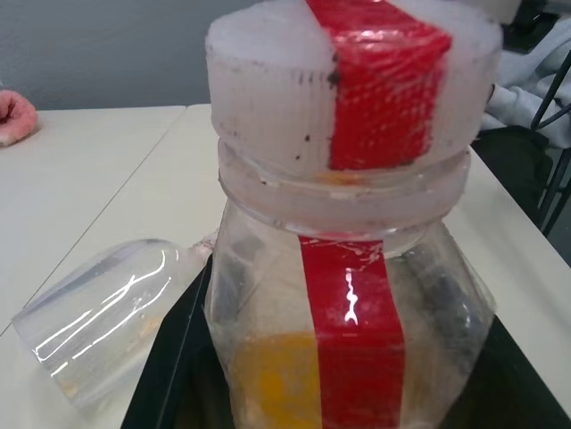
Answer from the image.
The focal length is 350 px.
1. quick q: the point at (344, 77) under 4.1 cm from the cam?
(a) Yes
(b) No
b
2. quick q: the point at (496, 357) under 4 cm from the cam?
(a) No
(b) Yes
a
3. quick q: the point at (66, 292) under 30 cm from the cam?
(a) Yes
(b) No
a
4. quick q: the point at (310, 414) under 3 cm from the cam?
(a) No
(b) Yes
a
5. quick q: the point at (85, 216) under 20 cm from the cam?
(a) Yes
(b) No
b
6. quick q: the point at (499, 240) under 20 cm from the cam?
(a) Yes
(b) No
b
